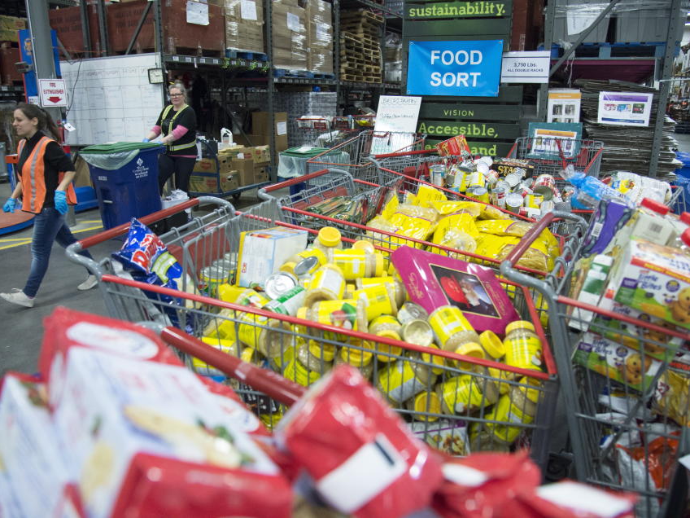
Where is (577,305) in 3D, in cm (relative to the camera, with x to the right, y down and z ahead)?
(69, 14, 154)

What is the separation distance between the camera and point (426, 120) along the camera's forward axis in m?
6.63

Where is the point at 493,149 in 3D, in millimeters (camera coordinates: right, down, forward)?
(1810, -1334, 6331)

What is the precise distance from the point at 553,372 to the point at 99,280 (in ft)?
5.27

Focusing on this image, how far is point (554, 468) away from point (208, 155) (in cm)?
655

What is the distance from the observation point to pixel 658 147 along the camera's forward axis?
5.80 m

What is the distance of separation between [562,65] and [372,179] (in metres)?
3.85

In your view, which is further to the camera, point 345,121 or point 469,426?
point 345,121

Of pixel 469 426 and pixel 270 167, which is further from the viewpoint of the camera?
pixel 270 167

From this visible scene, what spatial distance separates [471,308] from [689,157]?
293 inches

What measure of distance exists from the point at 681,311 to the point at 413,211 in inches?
85.2

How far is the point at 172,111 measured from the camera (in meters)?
6.37

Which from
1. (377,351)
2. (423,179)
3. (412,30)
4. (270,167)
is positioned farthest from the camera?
(270,167)

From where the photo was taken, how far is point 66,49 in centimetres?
825

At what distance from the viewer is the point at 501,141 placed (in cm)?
633

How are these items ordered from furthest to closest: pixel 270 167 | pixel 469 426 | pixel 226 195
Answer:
pixel 270 167 > pixel 226 195 > pixel 469 426

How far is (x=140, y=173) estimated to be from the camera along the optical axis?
5536mm

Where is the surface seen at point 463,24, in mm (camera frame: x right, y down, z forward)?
(1404, -2773, 6159)

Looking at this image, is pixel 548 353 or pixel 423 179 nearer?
pixel 548 353

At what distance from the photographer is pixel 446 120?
6516 millimetres

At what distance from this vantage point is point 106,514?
2.14 feet

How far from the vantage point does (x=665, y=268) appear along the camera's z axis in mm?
1487

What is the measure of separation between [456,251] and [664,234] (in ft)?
3.29
